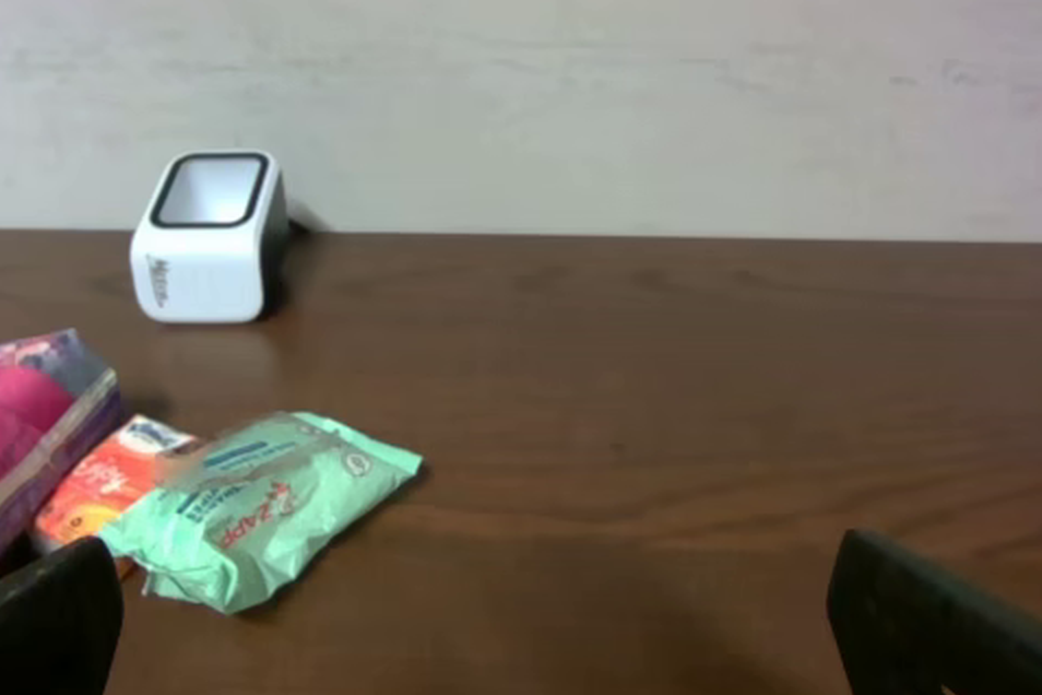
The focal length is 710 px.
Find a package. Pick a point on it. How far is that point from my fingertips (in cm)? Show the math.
Where the fingertips would meet: at (461, 605), depth ~ 9.5 cm
Package: at (254, 499), depth ~ 29.6 cm
Forward = object depth - fingertip depth = 29.6 - 9.5 = 20.1 cm
Right of the fingertips ~ -8.7 cm
Down from the fingertips ~ 3.0 cm
Total distance = sqrt(forward**2 + right**2 + down**2) = sqrt(20.1**2 + (-8.7)**2 + 3.0**2) = 22.1 cm
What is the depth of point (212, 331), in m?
0.482
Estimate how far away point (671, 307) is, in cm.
49.4
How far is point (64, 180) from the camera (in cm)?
60.8
